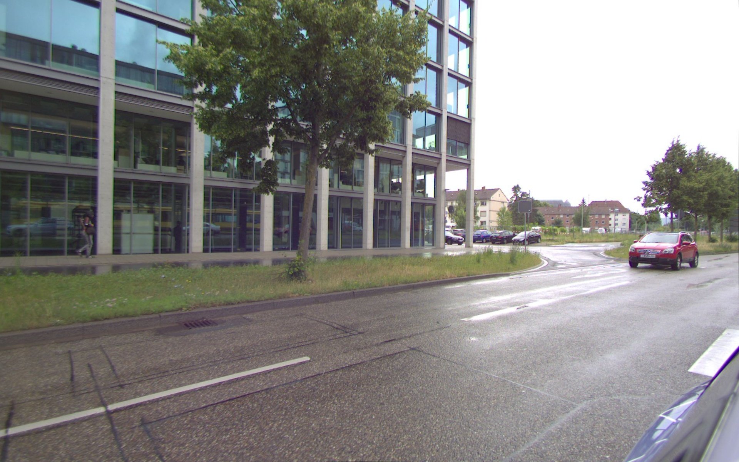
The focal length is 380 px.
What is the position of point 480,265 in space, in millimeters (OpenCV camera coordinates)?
(4515, 1459, 14837)

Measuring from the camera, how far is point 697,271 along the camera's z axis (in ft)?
48.9

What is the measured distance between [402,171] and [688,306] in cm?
2170

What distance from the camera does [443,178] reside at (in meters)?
30.9

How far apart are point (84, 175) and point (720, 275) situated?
26031mm

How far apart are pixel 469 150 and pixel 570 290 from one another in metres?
25.5

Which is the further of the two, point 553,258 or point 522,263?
point 553,258

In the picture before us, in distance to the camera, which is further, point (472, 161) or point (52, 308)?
point (472, 161)

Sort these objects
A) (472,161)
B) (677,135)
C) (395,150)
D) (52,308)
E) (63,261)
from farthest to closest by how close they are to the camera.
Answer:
1. (677,135)
2. (472,161)
3. (395,150)
4. (63,261)
5. (52,308)

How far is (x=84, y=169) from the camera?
1726cm

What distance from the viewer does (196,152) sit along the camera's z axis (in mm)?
18593

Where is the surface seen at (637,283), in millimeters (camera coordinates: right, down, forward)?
(7913, 1590, 11079)

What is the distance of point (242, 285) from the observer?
9013 millimetres

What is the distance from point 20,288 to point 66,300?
2283mm

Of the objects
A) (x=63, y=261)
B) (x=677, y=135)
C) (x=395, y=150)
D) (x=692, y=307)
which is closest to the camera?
(x=692, y=307)

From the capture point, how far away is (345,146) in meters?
12.6

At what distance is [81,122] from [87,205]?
364 centimetres

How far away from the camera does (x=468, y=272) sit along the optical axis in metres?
12.1

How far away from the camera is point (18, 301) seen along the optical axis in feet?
22.5

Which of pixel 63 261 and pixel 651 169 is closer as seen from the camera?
pixel 63 261

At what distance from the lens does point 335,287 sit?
888 cm

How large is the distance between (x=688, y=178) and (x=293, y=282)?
4283 centimetres

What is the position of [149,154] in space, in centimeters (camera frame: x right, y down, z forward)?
(-1553, -504, 2766)
